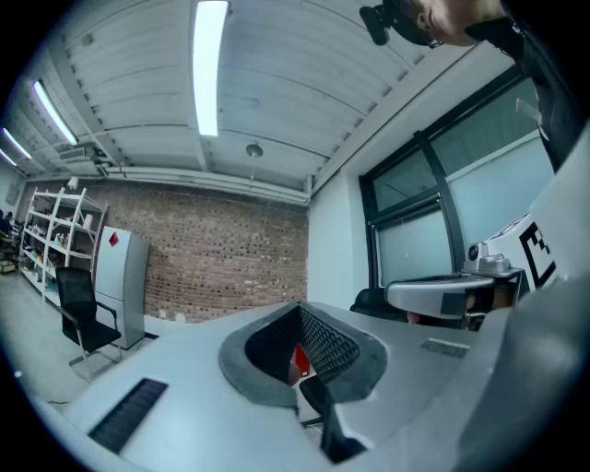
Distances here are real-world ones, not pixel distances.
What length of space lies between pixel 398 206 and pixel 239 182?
1.984 meters

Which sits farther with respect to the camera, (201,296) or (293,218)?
(293,218)

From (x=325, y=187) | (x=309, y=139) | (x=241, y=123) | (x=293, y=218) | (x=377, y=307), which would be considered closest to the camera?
(x=377, y=307)

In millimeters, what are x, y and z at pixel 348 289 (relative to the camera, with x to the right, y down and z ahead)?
(544, 576, 1364)

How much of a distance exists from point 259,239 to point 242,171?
1176 millimetres

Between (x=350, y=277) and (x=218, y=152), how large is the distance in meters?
2.379

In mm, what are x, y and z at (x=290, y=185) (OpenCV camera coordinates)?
(-100, -880, 2422)

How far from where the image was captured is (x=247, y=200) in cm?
222.5

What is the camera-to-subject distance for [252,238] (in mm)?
2118

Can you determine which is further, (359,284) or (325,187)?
(325,187)

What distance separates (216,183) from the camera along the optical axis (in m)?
1.827

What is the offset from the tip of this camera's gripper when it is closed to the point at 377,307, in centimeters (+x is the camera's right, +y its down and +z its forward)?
(57.3, 47.1, 74.0)

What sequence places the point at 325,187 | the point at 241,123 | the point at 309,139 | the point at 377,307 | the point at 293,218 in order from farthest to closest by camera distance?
the point at 293,218 > the point at 325,187 > the point at 309,139 > the point at 241,123 > the point at 377,307

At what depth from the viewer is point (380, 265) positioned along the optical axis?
4.503 feet

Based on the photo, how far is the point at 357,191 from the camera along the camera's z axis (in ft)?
5.394

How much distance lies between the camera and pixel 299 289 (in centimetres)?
220.2

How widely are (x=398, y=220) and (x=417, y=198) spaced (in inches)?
11.86

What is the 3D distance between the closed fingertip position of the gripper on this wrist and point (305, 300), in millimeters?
2337

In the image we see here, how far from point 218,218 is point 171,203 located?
2.705ft

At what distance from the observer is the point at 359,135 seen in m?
1.247

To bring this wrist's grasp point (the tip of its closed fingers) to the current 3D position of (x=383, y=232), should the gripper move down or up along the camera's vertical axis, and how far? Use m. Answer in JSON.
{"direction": "up", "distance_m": 0.073}

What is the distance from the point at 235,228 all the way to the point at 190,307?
4.420ft

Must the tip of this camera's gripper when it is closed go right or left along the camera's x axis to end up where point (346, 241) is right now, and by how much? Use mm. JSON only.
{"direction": "right", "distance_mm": 551}

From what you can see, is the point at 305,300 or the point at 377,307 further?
the point at 305,300

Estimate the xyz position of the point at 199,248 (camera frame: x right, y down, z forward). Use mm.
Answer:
(-1408, 203, 1783)

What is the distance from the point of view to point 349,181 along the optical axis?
1.644m

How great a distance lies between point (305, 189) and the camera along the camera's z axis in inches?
89.32
